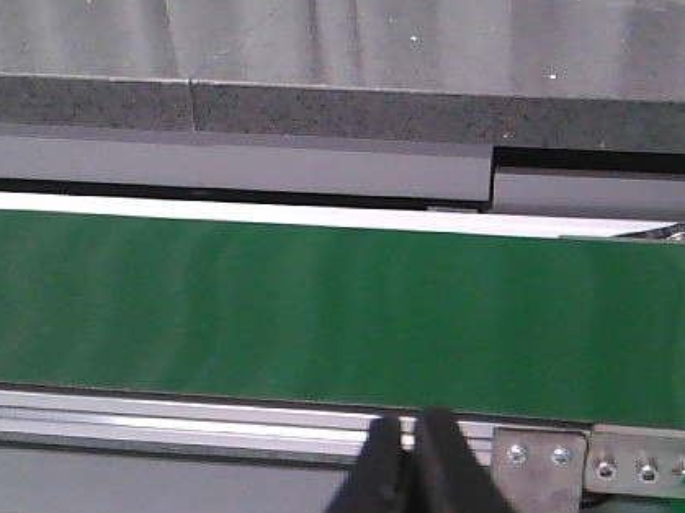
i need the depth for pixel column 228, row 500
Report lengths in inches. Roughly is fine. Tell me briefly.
Around 14 inches.

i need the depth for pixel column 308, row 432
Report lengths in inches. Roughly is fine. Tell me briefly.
About 12 inches from the camera.

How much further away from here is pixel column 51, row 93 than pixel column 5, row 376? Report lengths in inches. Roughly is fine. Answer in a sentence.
Pixel column 51, row 93 is farther by 11 inches.

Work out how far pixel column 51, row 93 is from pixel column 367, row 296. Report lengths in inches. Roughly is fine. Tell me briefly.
About 14 inches, straight-line.

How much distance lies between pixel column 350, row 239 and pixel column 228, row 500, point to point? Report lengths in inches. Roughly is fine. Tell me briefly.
6 inches

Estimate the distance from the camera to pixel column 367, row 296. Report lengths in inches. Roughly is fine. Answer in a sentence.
It's roughly 14 inches from the lens.

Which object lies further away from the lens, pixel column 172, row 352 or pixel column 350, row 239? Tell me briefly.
Pixel column 350, row 239, by depth.

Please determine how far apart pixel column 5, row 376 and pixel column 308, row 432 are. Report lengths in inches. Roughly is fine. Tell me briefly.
roughly 5 inches

